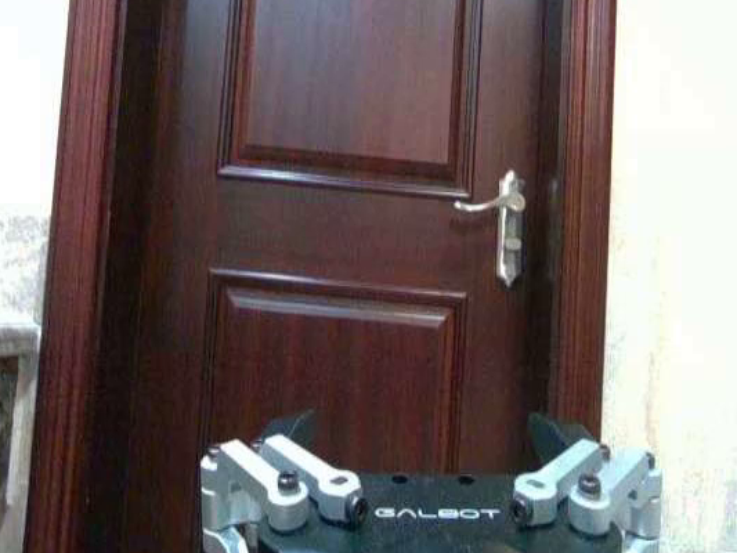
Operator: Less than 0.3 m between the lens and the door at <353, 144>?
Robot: nope
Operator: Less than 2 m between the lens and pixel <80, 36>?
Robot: yep
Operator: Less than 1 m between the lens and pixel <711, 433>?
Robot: yep
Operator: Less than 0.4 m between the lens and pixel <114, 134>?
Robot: nope
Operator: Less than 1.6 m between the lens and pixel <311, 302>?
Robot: yep
